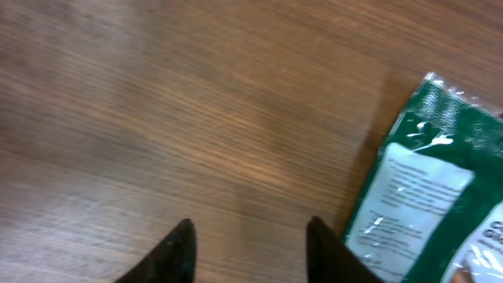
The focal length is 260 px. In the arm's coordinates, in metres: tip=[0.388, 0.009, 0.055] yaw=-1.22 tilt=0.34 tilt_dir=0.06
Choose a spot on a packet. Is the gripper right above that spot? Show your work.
Packet: pixel (423, 237)
Spot straight below the gripper: (240, 181)
Gap right in the image ≈ 0.120 m
Gap up in the image ≈ -0.036 m
Image right, in the arm's axes = (cos(yaw), sin(yaw)) = (cos(-1.22), sin(-1.22)) = (0.344, -0.939)
Image up, in the arm's axes = (-sin(yaw), cos(yaw)) = (0.939, 0.344)
Move = gap right * image right + gap up * image up = 0.120 * (0.344, -0.939) + (-0.036) * (0.939, 0.344) = (0.007, -0.125) m
Goal = tip + move = (0.388, 0.009) + (0.007, -0.125) = (0.395, -0.116) m
Distance to move = sqrt(0.007^2 + (-0.125)^2) = 0.125 m
Lined up (within 0.02 m)? 0.125 >= 0.02, so no
